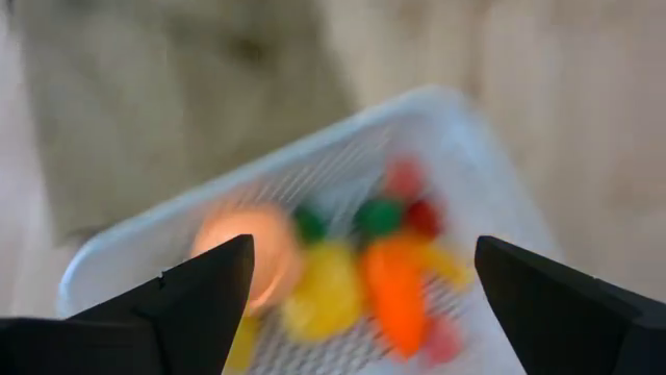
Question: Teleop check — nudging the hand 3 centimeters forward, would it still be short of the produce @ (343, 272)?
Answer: yes

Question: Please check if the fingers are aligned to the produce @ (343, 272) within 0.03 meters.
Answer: no

